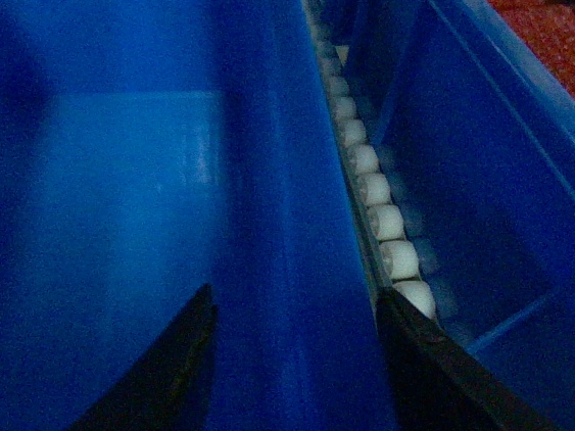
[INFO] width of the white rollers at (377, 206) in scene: 2.7 cm
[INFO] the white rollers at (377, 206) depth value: 34.2 cm
